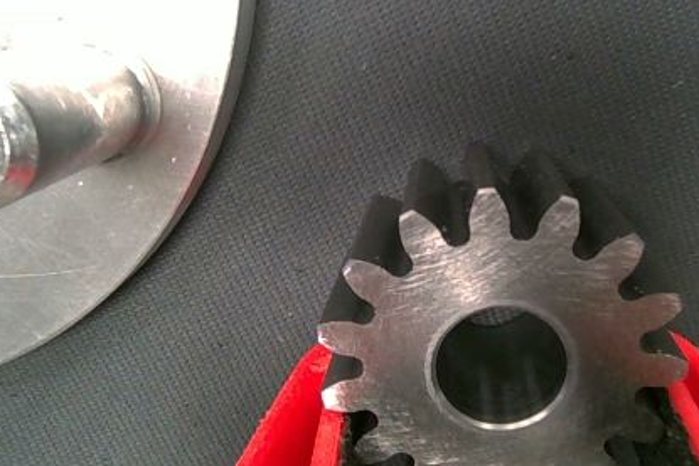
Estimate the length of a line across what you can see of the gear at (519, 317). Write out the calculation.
True size ≈ 3.6 cm
Endpoints: (400, 453), (605, 222)
Apparent size = √((605 − 400)² + (453 − 222)²) = 309 px
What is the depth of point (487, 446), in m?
0.076
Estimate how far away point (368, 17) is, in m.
0.086
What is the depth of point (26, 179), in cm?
6.2
